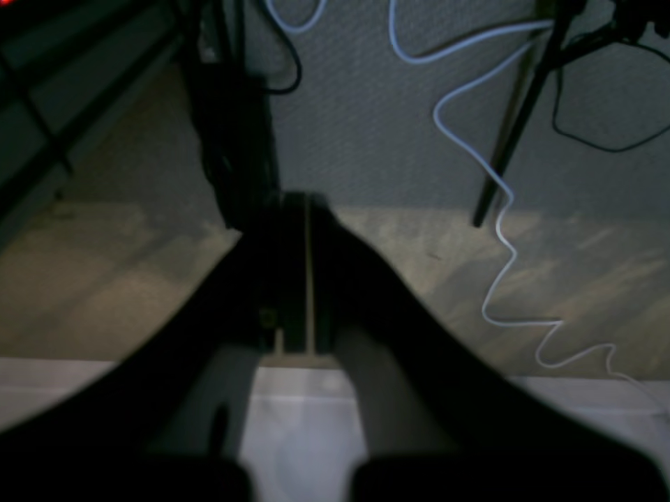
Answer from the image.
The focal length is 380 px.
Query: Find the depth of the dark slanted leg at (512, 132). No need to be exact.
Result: The camera is 0.69 m from the dark slanted leg at (512, 132).
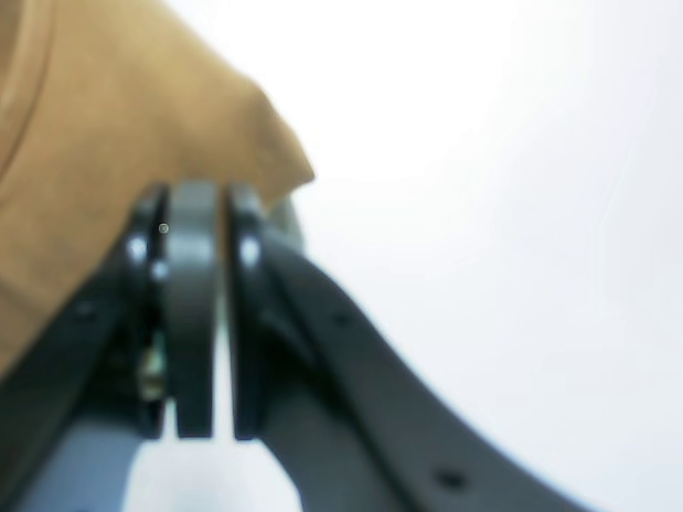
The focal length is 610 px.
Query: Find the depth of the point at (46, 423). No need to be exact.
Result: The camera is 0.06 m from the point at (46, 423).
